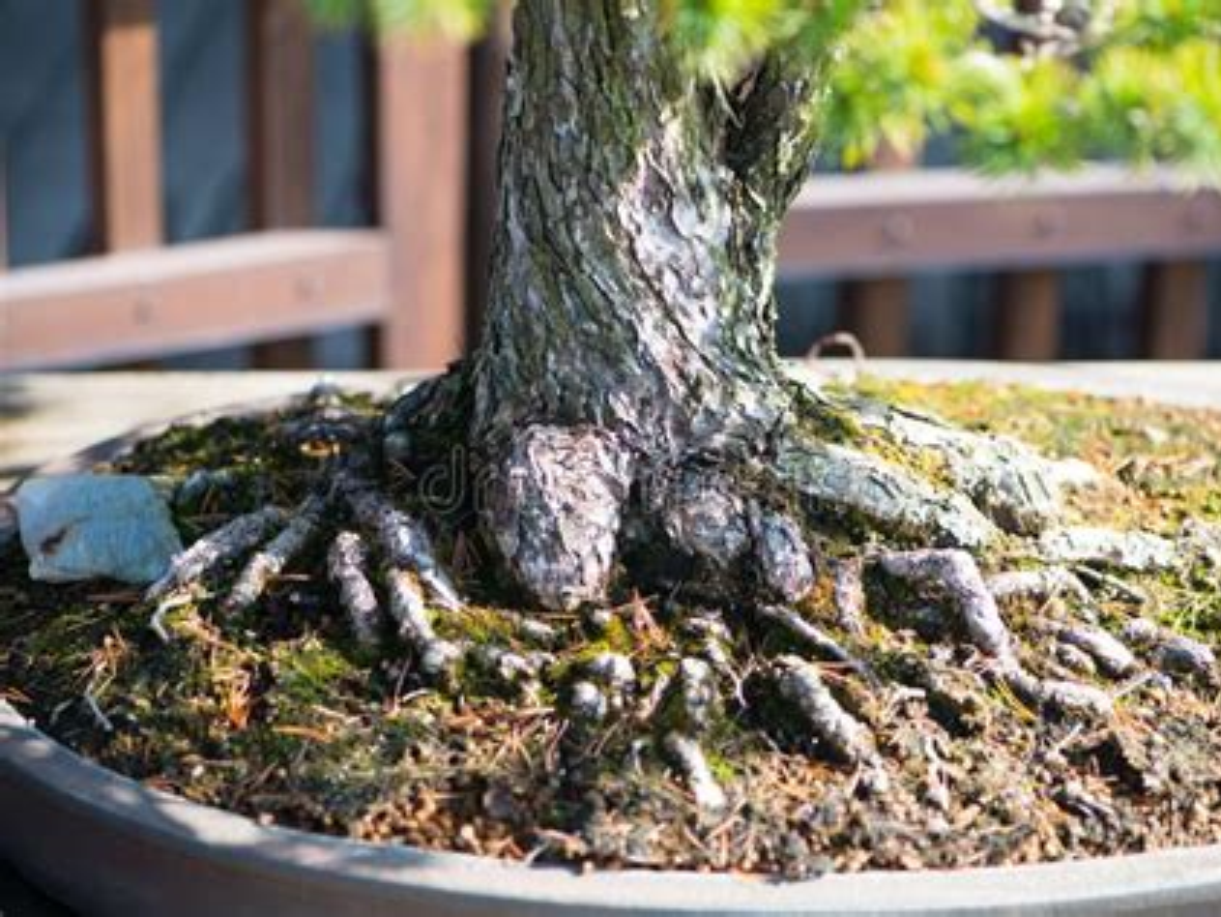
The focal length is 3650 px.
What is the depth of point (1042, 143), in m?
1.641
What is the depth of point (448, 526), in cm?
169.4
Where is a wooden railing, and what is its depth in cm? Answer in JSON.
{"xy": [1054, 242], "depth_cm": 334.9}
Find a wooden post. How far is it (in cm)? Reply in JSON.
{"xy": [424, 198], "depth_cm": 315.9}
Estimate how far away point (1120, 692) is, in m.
1.620
